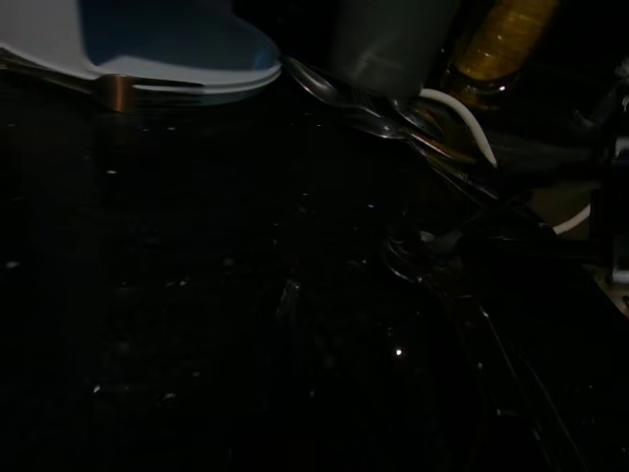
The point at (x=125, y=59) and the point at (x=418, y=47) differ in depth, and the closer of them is the point at (x=125, y=59).
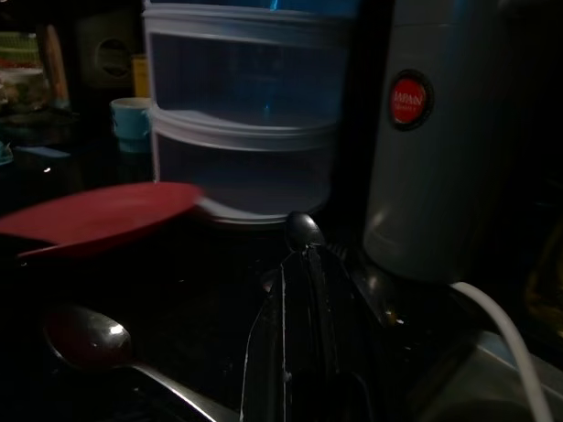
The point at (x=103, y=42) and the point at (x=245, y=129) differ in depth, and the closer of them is the point at (x=245, y=129).
